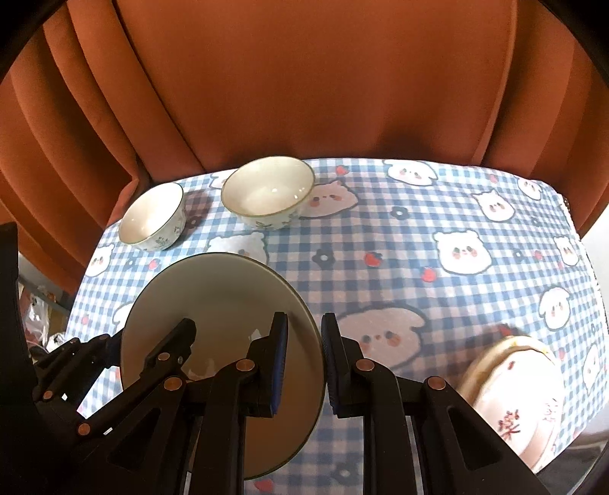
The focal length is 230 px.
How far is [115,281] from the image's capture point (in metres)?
0.32

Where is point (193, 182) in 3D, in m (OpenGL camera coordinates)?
(-0.229, 0.164, -0.433)

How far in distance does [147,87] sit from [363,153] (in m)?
0.42

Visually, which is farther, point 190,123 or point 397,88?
point 190,123

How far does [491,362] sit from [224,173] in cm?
52.3

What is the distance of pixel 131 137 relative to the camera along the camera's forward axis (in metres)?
0.31

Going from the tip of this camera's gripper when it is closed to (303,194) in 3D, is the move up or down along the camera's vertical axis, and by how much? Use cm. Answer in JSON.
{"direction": "up", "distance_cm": 12.7}

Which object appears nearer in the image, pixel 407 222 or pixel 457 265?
pixel 457 265

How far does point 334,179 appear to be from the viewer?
39.2cm

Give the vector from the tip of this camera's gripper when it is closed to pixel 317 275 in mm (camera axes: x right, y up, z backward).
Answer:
(17, 18, -164)

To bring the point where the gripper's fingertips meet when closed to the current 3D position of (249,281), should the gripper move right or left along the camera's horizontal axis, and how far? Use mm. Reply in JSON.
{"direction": "left", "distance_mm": 30}

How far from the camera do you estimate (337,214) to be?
34.3cm

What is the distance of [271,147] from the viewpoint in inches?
15.88

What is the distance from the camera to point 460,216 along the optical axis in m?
0.32

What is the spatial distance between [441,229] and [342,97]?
26.1 centimetres

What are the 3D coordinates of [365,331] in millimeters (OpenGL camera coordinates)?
(70, -78, -249)

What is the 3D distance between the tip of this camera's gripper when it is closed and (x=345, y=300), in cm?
15.1

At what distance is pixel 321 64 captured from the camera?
25.7 centimetres

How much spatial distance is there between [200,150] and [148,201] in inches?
5.82

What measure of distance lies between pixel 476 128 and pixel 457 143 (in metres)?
0.06

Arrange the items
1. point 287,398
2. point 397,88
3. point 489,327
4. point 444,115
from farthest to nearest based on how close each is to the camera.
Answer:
1. point 444,115
2. point 397,88
3. point 489,327
4. point 287,398

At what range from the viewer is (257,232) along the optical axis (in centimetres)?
34.2

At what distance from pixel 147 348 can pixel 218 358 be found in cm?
4.8

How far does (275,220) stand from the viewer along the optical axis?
273 mm

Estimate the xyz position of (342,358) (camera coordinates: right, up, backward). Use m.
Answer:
(0.015, -0.035, -0.079)

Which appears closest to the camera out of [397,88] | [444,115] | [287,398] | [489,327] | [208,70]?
[287,398]
